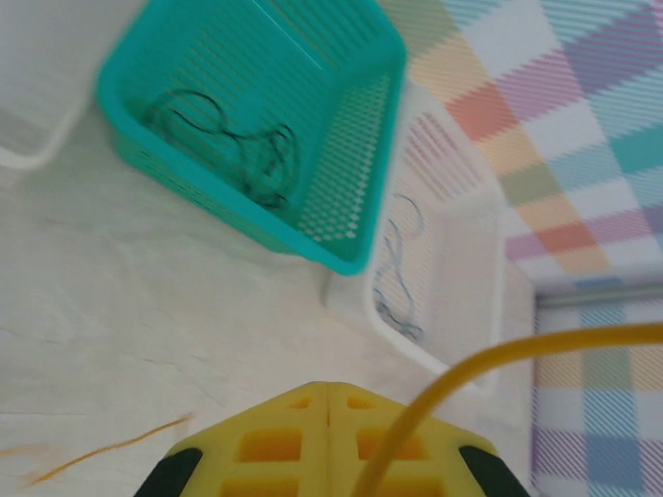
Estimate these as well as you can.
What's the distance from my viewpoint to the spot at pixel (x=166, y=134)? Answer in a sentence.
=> Measured from the camera, the spot at pixel (x=166, y=134) is 14.9 in away.
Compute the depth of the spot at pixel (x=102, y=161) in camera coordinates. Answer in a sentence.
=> The camera is separated from the spot at pixel (x=102, y=161) by 13.3 in.
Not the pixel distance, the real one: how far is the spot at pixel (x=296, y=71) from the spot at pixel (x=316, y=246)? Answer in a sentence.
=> distance from the spot at pixel (x=296, y=71) to the spot at pixel (x=316, y=246) is roughly 11.2 in
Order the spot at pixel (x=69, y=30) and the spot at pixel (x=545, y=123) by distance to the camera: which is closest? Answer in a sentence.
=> In the comparison between the spot at pixel (x=69, y=30) and the spot at pixel (x=545, y=123), the closer to the camera is the spot at pixel (x=69, y=30).
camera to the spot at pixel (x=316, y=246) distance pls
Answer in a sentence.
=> Judging by eye, the spot at pixel (x=316, y=246) is 13.6 in from the camera.
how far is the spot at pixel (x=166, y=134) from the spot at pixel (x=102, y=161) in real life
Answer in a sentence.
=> The Euclidean distance from the spot at pixel (x=102, y=161) to the spot at pixel (x=166, y=134) measures 2.6 in.
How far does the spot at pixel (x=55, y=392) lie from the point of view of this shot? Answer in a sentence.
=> The spot at pixel (x=55, y=392) lies at roughly 11.3 in from the camera.
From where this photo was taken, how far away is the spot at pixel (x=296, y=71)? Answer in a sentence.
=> Seen from the camera, the spot at pixel (x=296, y=71) lies at a depth of 20.4 in.
